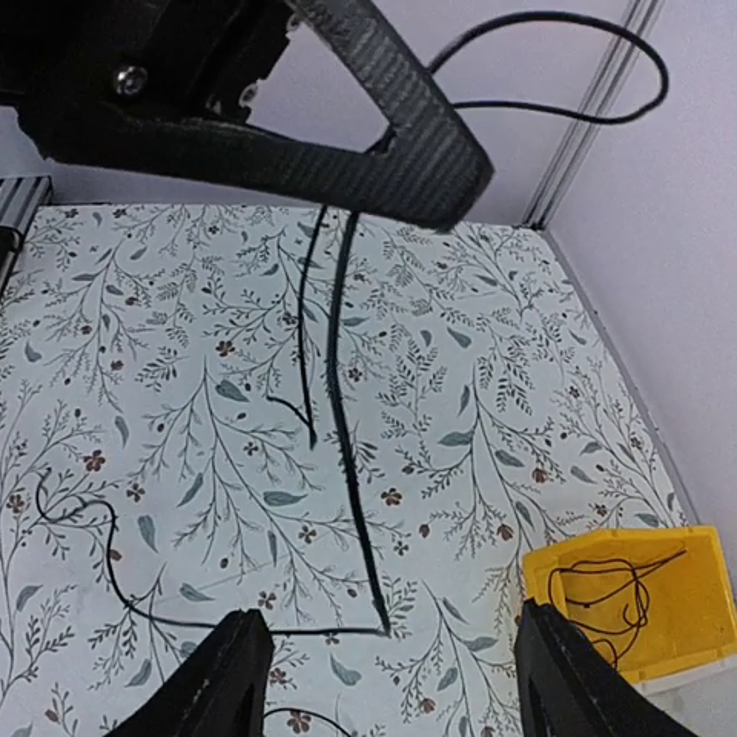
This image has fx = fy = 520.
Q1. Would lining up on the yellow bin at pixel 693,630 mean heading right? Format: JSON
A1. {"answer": true}

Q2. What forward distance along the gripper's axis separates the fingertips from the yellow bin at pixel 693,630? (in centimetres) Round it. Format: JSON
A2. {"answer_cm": 17}

